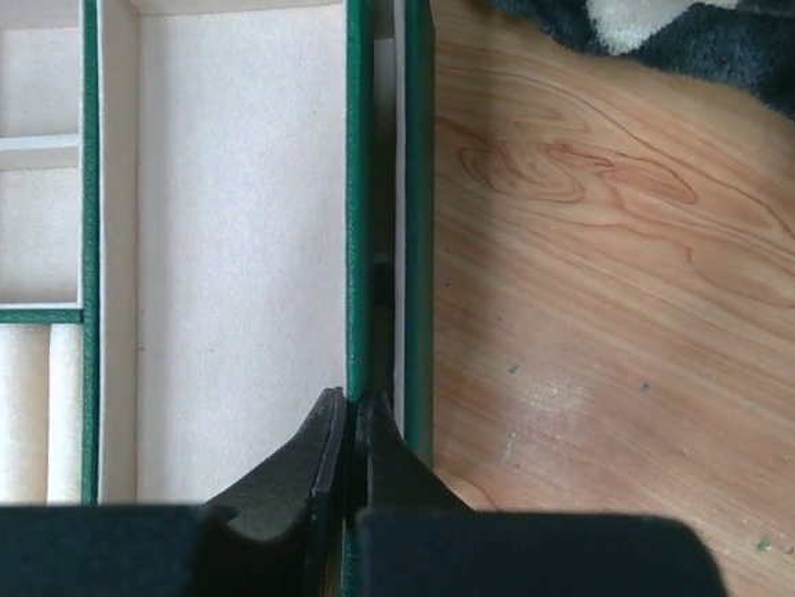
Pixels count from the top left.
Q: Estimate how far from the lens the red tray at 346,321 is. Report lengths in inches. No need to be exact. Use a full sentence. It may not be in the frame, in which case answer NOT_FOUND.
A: NOT_FOUND
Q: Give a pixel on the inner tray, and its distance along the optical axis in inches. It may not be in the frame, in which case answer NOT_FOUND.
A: 356,207, 5 in
